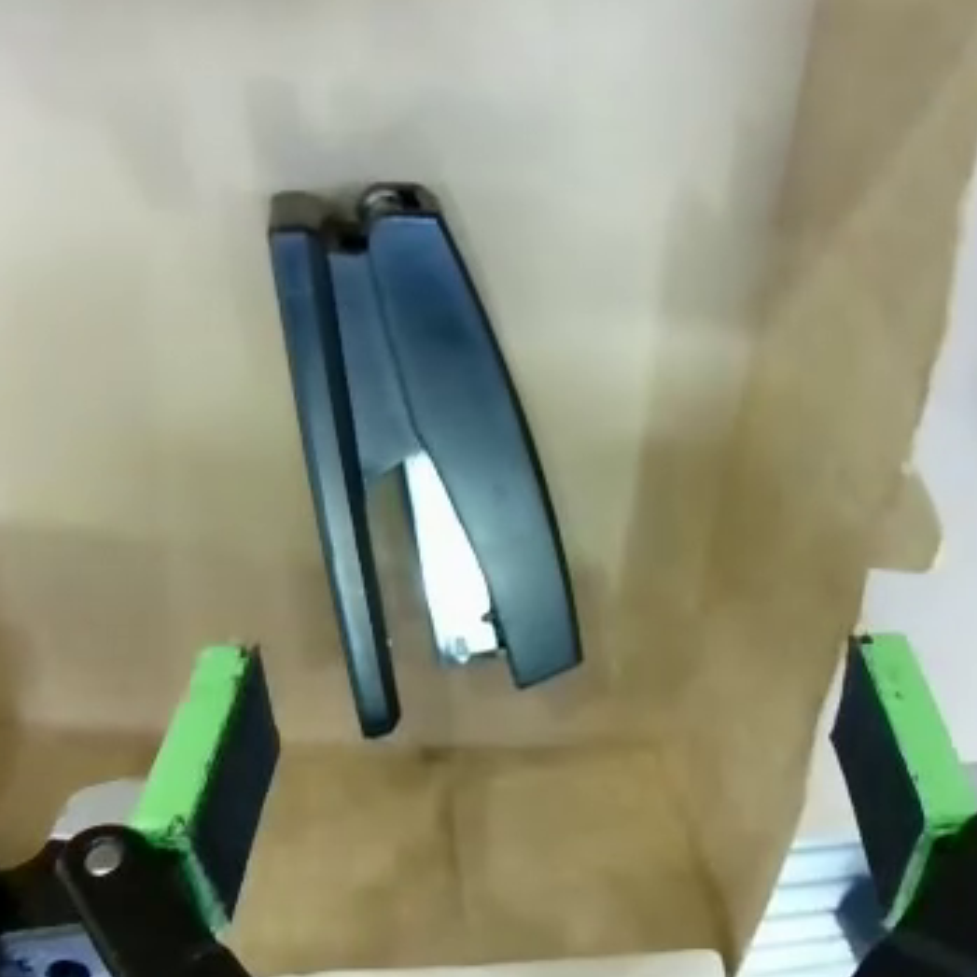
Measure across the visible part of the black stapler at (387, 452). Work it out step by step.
True span ≈ 4.5 cm
Endpoints: (309, 469), (525, 424)
Apparent span = sqrt((525 - 309)^2 + (469 - 424)^2) = 221 px
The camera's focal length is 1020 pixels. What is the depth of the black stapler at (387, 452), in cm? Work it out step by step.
Depth = focal length * true span / apparent span = 1020 * 4.5 / 221 = 20.8 cm
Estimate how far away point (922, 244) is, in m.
0.15
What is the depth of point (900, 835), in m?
0.10
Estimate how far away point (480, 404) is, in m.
0.21
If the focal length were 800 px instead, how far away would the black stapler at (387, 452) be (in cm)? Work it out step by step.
Depth = focal length * true span / apparent span = 800 * 4.5 / 221 = 16.3 cm
